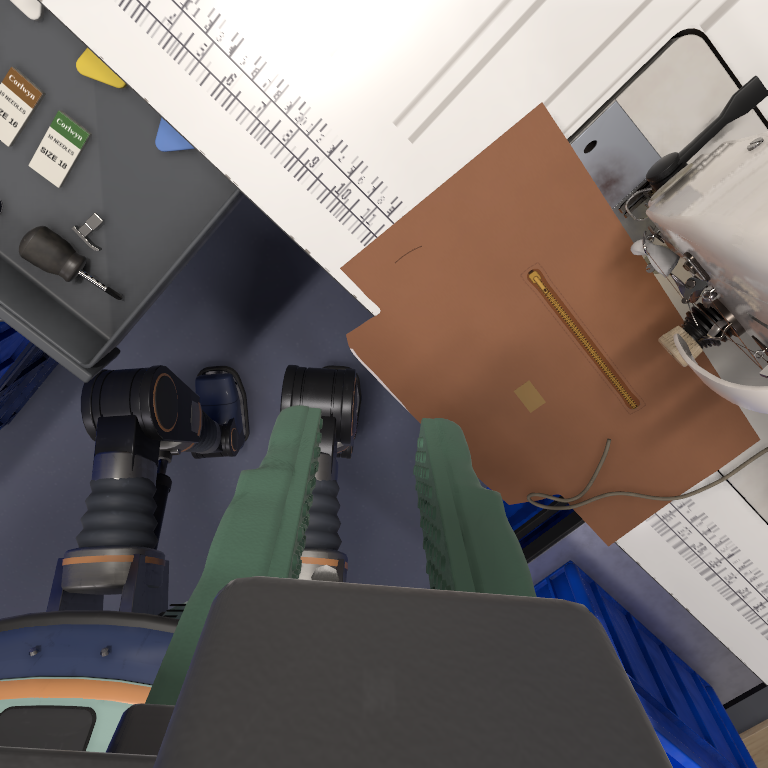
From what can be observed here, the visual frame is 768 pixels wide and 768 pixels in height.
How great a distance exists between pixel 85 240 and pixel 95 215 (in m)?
0.026

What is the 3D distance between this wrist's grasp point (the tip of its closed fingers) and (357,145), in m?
0.323

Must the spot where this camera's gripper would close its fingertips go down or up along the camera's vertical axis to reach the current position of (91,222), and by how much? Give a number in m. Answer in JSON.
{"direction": "up", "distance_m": 0.162}

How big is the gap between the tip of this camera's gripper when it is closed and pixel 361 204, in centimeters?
31.7

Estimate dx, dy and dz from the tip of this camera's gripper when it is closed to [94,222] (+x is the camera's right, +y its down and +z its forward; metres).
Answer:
(-0.259, -0.162, 0.385)

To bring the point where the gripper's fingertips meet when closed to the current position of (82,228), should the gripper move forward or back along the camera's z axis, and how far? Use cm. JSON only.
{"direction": "forward", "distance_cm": 38.7}

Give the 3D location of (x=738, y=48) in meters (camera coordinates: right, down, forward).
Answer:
(0.236, -0.223, 0.404)

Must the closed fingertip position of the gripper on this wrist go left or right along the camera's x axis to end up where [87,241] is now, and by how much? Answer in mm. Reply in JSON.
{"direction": "left", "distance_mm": 269}

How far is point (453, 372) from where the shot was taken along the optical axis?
1.637 ft

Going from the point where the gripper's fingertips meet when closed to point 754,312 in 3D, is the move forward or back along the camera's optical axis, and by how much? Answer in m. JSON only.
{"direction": "forward", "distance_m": 0.110}

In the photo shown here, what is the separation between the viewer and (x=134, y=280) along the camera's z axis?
581 millimetres

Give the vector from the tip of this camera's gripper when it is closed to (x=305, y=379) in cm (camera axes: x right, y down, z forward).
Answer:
(-10.8, -2.2, 70.4)

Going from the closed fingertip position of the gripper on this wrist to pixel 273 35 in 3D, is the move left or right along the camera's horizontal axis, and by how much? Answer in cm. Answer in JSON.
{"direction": "left", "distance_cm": 6.9}

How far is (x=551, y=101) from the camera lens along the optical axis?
419mm

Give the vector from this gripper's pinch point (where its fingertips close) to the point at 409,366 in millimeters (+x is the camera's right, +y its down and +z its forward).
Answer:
(25, -30, 335)

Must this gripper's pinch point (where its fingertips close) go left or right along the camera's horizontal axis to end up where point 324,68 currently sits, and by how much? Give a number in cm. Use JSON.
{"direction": "left", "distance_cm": 3.6}

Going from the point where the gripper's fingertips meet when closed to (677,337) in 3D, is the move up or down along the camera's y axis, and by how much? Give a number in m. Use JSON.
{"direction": "up", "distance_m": 0.040}

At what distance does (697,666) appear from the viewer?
104.0cm
